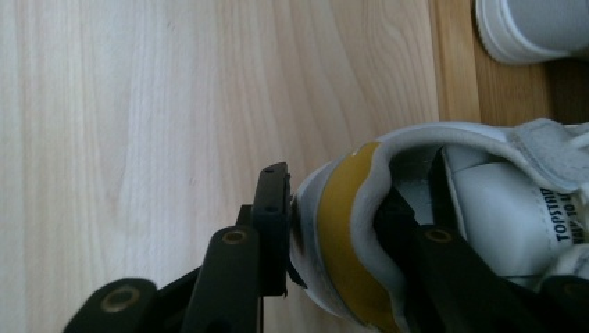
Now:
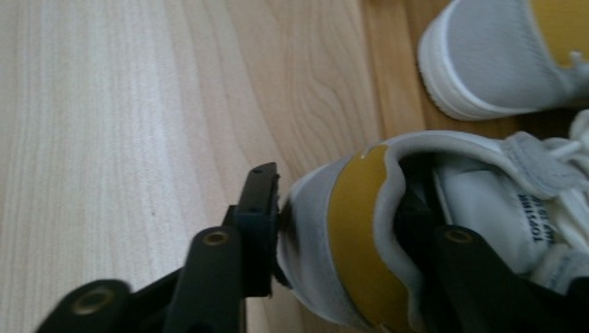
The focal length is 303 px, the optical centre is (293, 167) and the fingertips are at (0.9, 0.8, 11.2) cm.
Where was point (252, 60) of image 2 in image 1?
out of view
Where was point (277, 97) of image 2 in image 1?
[355, 32]
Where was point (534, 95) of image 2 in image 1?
[577, 37]
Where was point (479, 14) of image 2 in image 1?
out of view
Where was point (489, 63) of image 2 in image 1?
[547, 5]
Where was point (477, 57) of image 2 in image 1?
[535, 3]
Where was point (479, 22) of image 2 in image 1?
out of view
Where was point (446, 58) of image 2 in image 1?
[505, 5]
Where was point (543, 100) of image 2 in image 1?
[582, 42]
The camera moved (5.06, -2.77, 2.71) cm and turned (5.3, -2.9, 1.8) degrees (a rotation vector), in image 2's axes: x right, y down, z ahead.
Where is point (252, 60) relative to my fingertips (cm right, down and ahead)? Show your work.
Same point in image 1: out of view, so can't triangulate
Estimated depth ≈ 15.1 cm
Right of the camera = (x - centre x) × depth / focal length = (252 - 293) × 15.1 / 303 = -2.0 cm
Down from the camera = (y - centre y) × depth / focal length = (60 - 167) × 15.1 / 303 = -5.3 cm
From the fingertips = (right, down, depth) - fingertips = (-2.0, -5.3, 15.1) - (0.9, 0.8, 11.2) = (-2.9, -6.1, 3.9) cm
Between the fingers? no
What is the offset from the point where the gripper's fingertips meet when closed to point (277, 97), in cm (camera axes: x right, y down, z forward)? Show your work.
Same point in image 1: (355, 32)
Lens distortion: small
With the camera's turn undone = (355, 32) rotated by (-5.3, 2.9, -1.8) degrees = (365, 61)
Disparity in x = 365 - 277 = 88 px
Pixels from centre = 365 - 293 = 72 px
Depth = (focal length × move right - pixels from centre × move ahead) / disparity = (303 × 5.06 - 72 × 2.71) / 88 = (1533.18 - 195.12) / 88 = 1338.06 / 88 = 15.2 cm
Right of the camera = (x - centre x) × depth / focal length = (277 - 293) × 15.2 / 303 = -0.8 cm
Down from the camera = (y - centre y) × depth / focal length = (97 - 167) × 15.2 / 303 = -3.5 cm
From the fingertips = (right, down, depth) - fingertips = (-0.8, -3.5, 15.2) - (0.9, 0.8, 11.2) = (-1.7, -4.3, 4.0) cm
Between the fingers? no
